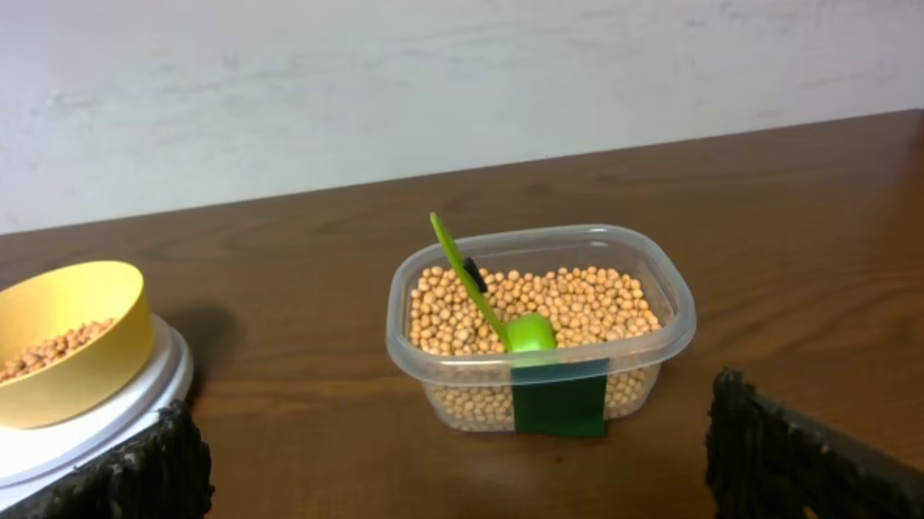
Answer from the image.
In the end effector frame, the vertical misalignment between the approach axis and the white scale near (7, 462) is 139 mm down.
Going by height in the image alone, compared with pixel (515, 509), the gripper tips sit higher.
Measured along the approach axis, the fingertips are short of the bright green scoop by 163 mm.
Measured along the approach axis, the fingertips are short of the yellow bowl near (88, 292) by 239 mm.
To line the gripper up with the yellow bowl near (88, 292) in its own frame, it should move 250 mm left and 94 mm down.
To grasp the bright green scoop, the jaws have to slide right.
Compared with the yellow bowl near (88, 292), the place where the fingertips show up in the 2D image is lower.
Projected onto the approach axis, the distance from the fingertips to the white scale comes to 128 mm.
